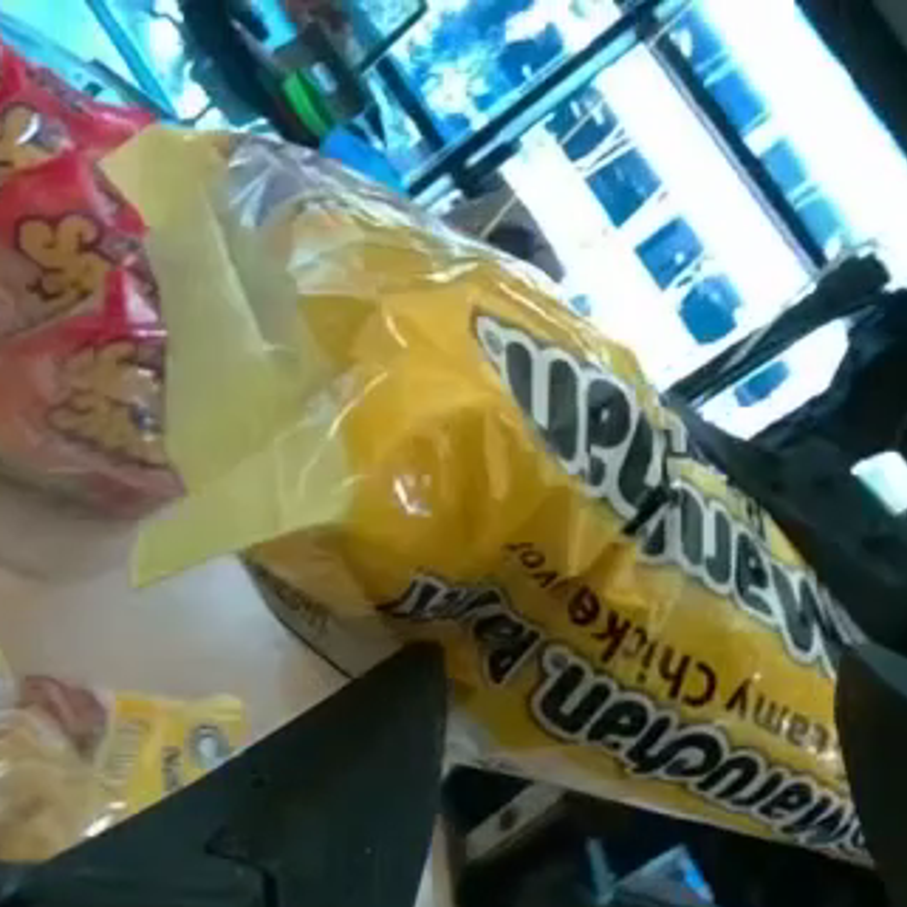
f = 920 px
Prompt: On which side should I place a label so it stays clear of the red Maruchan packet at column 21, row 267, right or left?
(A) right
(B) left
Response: (A)

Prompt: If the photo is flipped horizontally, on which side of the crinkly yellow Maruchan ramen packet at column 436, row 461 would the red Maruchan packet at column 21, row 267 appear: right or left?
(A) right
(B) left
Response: (A)

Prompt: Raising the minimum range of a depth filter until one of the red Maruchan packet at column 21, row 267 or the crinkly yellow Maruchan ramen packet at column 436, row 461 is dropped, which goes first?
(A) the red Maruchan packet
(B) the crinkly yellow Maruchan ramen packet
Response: (B)

